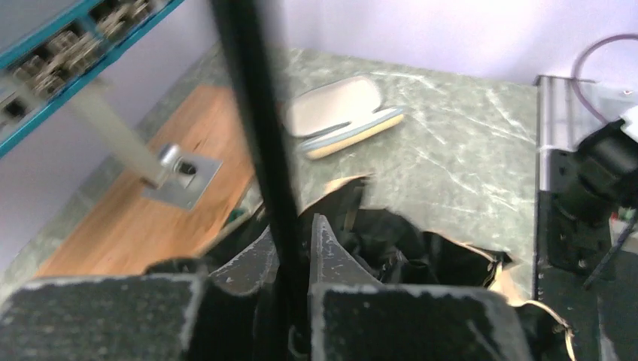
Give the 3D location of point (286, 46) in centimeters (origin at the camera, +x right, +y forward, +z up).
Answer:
(-7.3, 74.5, 31.4)

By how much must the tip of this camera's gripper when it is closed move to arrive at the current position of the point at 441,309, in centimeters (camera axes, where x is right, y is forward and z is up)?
(1.8, -11.7, 0.5)

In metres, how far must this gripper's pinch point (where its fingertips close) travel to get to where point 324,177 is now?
0.376

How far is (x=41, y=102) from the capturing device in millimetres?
218

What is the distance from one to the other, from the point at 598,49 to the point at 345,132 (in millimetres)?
452

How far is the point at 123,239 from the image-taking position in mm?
477

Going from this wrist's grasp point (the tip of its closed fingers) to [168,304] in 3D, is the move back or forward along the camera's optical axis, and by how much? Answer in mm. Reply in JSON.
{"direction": "back", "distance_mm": 117}

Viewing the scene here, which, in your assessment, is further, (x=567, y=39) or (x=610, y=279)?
(x=567, y=39)

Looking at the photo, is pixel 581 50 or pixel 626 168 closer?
pixel 626 168

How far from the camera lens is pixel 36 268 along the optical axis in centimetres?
47.5

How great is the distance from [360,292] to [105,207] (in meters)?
0.593

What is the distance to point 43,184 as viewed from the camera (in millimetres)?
508

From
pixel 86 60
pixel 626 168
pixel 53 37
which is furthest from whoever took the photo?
pixel 626 168

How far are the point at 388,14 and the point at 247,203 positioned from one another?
1.456 feet

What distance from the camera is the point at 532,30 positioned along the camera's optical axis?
554 mm

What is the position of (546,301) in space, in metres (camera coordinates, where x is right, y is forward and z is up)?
(0.276, 0.388, -0.144)

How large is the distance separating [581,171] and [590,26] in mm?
311

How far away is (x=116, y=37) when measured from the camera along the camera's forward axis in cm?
25.3

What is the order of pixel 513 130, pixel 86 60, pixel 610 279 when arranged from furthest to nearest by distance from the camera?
pixel 513 130 > pixel 610 279 > pixel 86 60

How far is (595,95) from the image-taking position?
0.571 m

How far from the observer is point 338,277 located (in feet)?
0.254

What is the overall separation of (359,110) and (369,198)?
0.181 meters

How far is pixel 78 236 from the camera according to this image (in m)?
0.488

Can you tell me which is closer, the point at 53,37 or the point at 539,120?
the point at 53,37

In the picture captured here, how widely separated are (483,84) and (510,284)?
0.386 meters

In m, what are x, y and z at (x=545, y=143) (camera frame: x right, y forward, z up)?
(0.368, 0.521, 0.064)

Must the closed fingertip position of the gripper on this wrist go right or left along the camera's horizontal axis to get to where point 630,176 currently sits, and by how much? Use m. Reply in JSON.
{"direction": "right", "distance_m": 0.327}
